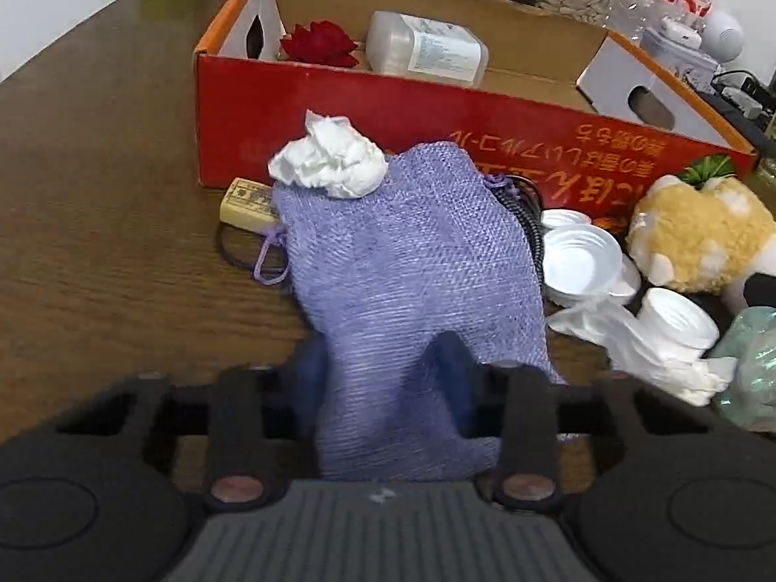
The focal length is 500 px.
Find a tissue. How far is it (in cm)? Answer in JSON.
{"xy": [335, 158], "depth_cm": 19.1}
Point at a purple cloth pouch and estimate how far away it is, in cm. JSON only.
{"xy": [405, 263], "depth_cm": 17.5}
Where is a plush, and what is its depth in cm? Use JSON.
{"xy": [705, 239], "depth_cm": 21.5}
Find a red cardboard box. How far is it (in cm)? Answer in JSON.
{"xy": [531, 125], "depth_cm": 22.7}
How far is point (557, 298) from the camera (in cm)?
20.3
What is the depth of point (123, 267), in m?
0.191
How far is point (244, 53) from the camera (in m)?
0.268
